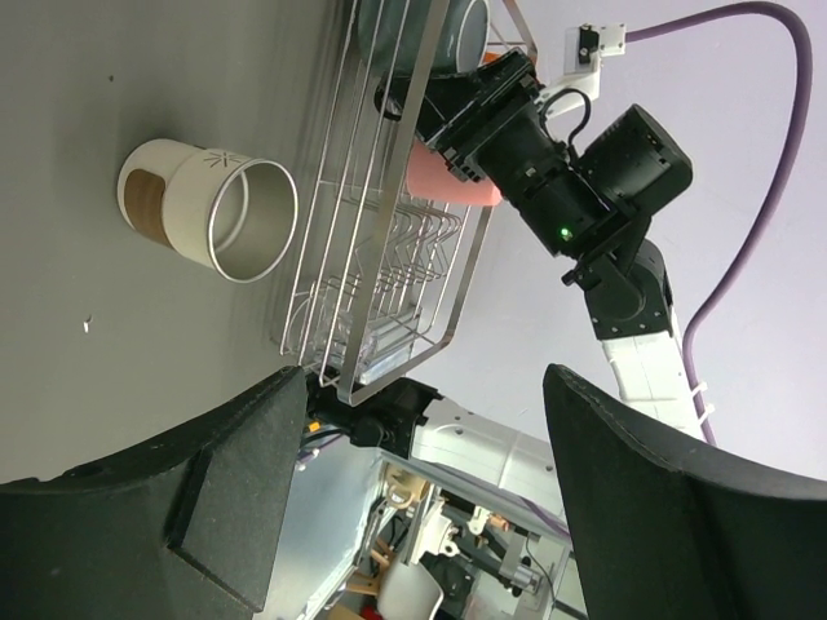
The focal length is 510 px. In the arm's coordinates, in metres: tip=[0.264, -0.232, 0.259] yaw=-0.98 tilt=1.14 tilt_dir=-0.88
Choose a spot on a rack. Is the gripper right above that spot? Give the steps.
Rack: at (389, 220)
Where the gripper would land: left of the picture
Offset right in the picture: about 0.210 m
Offset up in the picture: about -0.113 m
Picture right, in the arm's axes = (cos(yaw), sin(yaw)) = (cos(-0.98), sin(-0.98)) = (0.557, -0.830)
Picture up, in the arm's axes = (-sin(yaw), cos(yaw)) = (0.830, 0.557)
Move = offset right * picture right + offset up * picture up = 0.210 * (0.557, -0.830) + (-0.113) * (0.830, 0.557) = (0.023, -0.237) m
New position = tip + move = (0.264, -0.232) + (0.023, -0.237) = (0.287, -0.469) m
Distance to move = sqrt(0.023^2 + (-0.237)^2) = 0.238 m
Lined up (within 0.02 m)? 0.238 >= 0.02, so no
